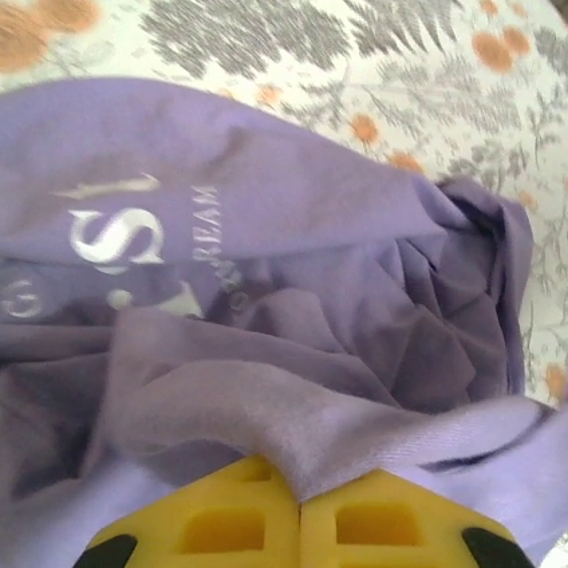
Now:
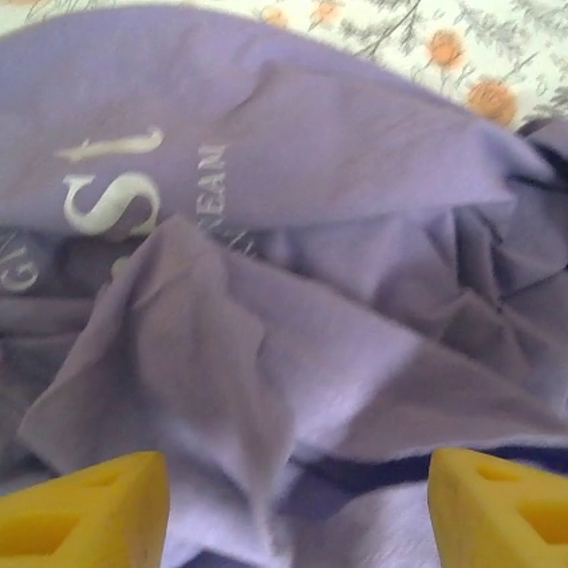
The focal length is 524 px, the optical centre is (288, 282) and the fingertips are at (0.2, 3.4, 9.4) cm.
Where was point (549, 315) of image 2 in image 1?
[481, 329]
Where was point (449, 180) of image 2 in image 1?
[397, 216]
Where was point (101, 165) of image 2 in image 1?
[103, 202]
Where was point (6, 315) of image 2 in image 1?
[13, 341]
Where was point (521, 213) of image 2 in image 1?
[447, 250]
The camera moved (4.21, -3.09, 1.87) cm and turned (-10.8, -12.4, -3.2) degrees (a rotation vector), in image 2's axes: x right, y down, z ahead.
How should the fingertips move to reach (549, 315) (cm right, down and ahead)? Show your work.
Same point in image 1: (481, 329)
Lens distortion: small
With the camera's turn undone = (481, 329) rotated by (10.8, 12.4, 3.2) degrees = (623, 245)
Shift in x = 623 - 549 = 74 px
Pixels from centre = 623 - 288 = 335 px
Depth = (focal length * move right - pixels from centre * move ahead) / shift = (524 * 4.21 - 335 * 1.87) / 74 = (2206.04 - 626.45) / 74 = 1579.59 / 74 = 21.3 cm
Right of the camera = (x - centre x) * depth / focal length = (549 - 288) * 21.3 / 524 = 10.6 cm
Down from the camera = (y - centre y) * depth / focal length = (315 - 282) * 21.3 / 524 = 1.3 cm
Offset = (right, down, depth) - fingertips = (10.6, 1.3, 21.3) - (0.2, 3.4, 9.4) = (10.4, -2.1, 11.9) cm
Between the fingers? no
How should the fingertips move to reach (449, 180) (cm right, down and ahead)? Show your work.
Same point in image 1: (397, 216)
Lens distortion: small
With the camera's turn undone = (397, 216) rotated by (10.8, 12.4, 3.2) degrees = (538, 113)
Shift in x = 538 - 449 = 89 px
Pixels from centre = 538 - 288 = 250 px
Depth = (focal length * move right - pixels from centre * move ahead) / shift = (524 * 4.21 - 250 * 1.87) / 89 = (2206.04 - 467.5) / 89 = 1738.54 / 89 = 19.5 cm
Right of the camera = (x - centre x) * depth / focal length = (449 - 288) * 19.5 / 524 = 6.0 cm
Down from the camera = (y - centre y) * depth / focal length = (180 - 282) * 19.5 / 524 = -3.8 cm
Offset = (right, down, depth) - fingertips = (6.0, -3.8, 19.5) - (0.2, 3.4, 9.4) = (5.8, -7.2, 10.1) cm
Between the fingers? no
